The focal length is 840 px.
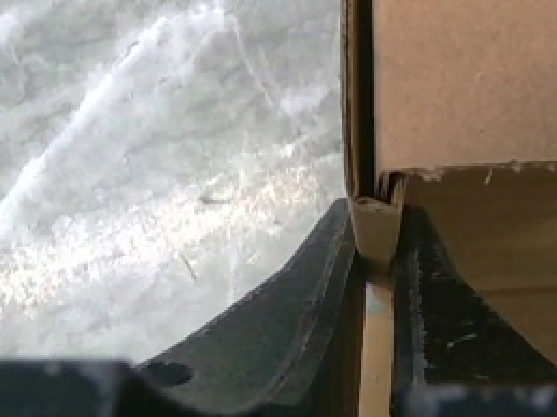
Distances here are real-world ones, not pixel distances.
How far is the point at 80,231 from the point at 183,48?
4.6 centimetres

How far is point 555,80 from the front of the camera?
0.088 meters

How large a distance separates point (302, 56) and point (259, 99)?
0.013 meters

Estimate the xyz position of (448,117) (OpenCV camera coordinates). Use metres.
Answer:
(0.018, -0.010, 0.088)

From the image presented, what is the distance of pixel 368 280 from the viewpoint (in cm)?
13.5

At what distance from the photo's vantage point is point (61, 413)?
36 millimetres

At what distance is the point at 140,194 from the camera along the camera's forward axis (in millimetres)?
192

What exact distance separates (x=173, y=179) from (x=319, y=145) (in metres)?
0.033

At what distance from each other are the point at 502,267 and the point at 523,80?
0.321 feet

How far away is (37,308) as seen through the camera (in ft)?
0.637

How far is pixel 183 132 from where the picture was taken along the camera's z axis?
0.626 ft

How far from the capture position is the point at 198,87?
191 millimetres

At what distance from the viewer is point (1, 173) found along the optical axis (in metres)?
0.196

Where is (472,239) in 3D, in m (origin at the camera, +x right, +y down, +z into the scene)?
(0.042, 0.007, 0.180)

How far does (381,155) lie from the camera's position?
88mm

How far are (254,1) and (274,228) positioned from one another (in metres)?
0.051

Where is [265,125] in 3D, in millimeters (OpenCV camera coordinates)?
(-3, -18, 188)
